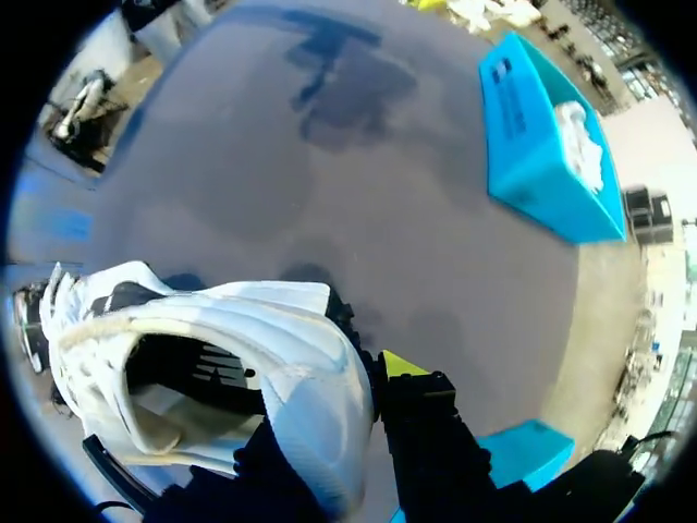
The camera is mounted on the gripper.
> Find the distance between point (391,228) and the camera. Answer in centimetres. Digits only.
25.8
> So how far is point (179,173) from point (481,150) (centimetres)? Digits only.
43.5
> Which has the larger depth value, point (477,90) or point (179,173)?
point (477,90)
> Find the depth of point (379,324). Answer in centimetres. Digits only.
25.3
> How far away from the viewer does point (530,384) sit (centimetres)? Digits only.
31.4
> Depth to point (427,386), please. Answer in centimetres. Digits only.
7.2
